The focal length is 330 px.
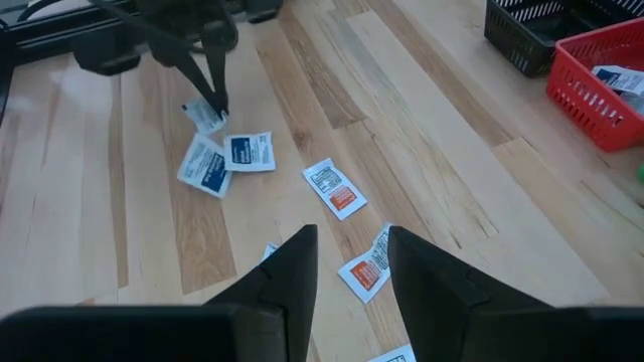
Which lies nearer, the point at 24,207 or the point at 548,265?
the point at 548,265

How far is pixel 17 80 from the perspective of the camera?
0.436 metres

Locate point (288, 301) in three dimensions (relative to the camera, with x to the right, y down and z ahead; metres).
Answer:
(-0.006, 0.022, 0.061)

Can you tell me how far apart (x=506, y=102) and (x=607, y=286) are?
7.72 inches

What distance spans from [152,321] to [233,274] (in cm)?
25.1

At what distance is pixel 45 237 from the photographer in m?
0.304

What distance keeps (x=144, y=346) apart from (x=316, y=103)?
0.352m

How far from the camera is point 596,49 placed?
0.329 meters

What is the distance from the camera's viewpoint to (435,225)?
0.282 meters

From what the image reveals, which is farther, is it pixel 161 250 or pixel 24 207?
pixel 24 207

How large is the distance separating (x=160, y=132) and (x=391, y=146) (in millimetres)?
254

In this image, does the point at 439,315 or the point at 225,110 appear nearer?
the point at 439,315

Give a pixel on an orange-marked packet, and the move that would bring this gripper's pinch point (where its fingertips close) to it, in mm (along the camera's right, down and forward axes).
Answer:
[334,188], offset (1, -12, 197)

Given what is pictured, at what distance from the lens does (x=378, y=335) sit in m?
0.239

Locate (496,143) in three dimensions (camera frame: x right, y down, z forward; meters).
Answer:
(0.173, -0.038, 0.323)

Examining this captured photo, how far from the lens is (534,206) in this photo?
11.18 inches

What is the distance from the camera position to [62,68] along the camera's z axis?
1.451ft

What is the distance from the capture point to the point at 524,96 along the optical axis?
353 mm
